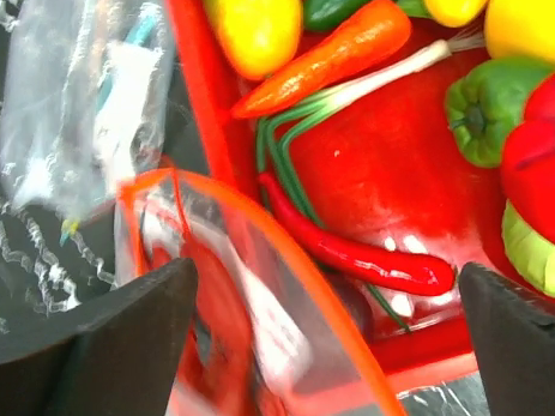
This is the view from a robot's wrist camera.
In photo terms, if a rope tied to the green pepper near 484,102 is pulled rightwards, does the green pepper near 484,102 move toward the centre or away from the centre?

Away from the centre.

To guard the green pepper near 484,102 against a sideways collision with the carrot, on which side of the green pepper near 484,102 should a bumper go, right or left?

Left.

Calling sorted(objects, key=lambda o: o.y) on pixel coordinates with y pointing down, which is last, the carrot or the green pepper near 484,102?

The green pepper.

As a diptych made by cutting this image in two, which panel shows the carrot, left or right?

Right.

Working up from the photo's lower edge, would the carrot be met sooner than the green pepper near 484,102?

No.

